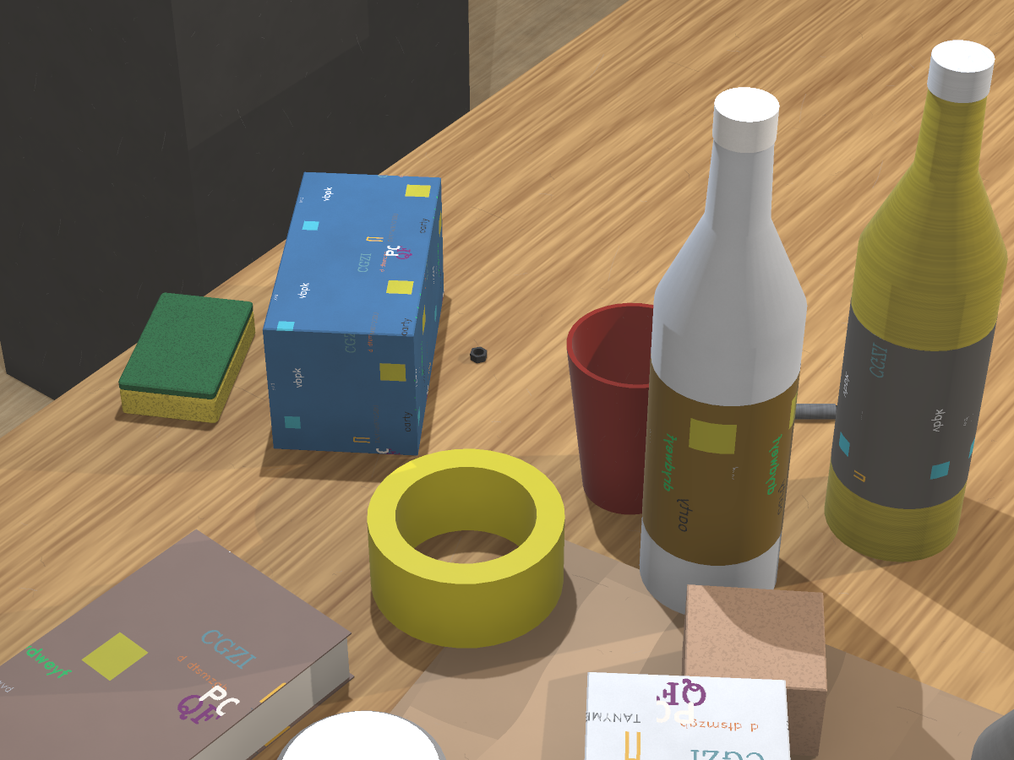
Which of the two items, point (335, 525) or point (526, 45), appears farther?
point (526, 45)

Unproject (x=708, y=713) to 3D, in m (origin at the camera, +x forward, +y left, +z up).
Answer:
(1.011, -0.096, -0.158)

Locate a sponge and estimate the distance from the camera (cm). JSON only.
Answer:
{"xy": [188, 358], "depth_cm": 128.3}

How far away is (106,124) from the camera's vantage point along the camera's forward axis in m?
2.23

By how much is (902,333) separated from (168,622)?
1.330ft

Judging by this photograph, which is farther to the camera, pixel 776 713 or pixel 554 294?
pixel 554 294

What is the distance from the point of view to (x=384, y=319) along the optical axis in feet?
3.96

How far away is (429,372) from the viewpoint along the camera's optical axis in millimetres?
1301

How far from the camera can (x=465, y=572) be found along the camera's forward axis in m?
1.11

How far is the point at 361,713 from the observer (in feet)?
3.45

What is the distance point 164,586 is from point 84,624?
0.153 ft

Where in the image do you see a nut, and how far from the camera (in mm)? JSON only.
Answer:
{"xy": [477, 352], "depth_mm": 1324}

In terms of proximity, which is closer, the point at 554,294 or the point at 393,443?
the point at 393,443

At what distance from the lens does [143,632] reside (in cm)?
109.6

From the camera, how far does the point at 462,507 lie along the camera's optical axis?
3.907 feet

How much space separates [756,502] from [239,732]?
0.29 meters

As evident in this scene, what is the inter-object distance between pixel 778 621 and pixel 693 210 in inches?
17.26

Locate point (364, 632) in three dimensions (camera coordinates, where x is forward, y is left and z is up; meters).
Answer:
(1.142, 0.076, -0.136)

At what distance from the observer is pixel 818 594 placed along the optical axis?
1.09m
